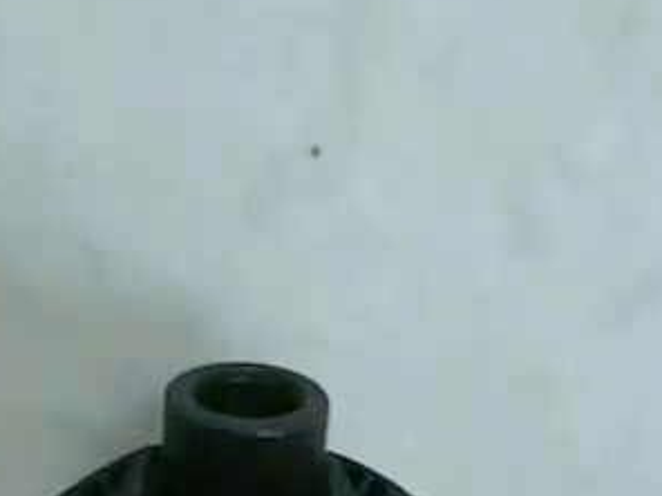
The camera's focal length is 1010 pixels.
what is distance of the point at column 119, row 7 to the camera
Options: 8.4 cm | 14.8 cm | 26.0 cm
14.8 cm

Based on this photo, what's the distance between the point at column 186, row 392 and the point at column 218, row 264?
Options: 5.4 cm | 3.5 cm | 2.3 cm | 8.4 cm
3.5 cm

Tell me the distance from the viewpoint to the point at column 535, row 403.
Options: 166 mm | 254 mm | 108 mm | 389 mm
166 mm

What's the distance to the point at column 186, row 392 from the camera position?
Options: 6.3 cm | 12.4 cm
12.4 cm

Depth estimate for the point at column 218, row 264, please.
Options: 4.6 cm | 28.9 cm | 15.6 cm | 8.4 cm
15.6 cm

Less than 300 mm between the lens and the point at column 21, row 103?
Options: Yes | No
Yes

